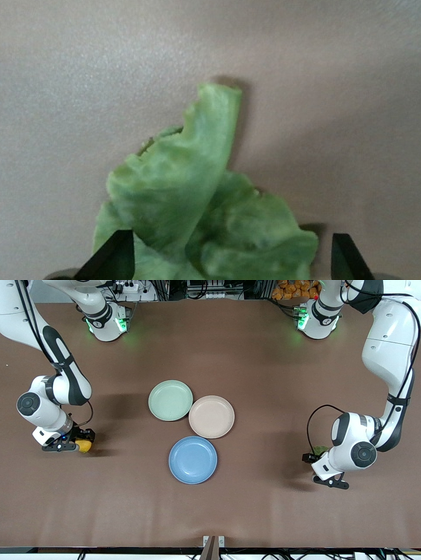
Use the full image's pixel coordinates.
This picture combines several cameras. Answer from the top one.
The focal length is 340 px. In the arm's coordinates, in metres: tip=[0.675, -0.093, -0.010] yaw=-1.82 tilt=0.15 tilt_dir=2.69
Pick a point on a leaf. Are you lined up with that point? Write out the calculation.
Leaf: pixel (208, 206)
Where the gripper would land: (233, 249)
Error right in the picture ≈ -0.009 m
Error up in the picture ≈ 0.029 m
Picture right, in the arm's axes = (cos(yaw), sin(yaw)) = (cos(-1.82), sin(-1.82)) = (-0.247, -0.969)
Picture up, in the arm's axes = (-sin(yaw), cos(yaw)) = (0.969, -0.247)
Move = error right × picture right + error up × picture up = -0.009 × (-0.247, -0.969) + 0.029 × (0.969, -0.247) = (0.030, 0.002) m
New position = tip + move = (0.675, -0.093) + (0.030, 0.002) = (0.705, -0.091) m
Distance to move = √(0.030² + 0.002²) = 0.030 m
Lined up (within 0.02 m)? 0.030 ≥ 0.02, so no
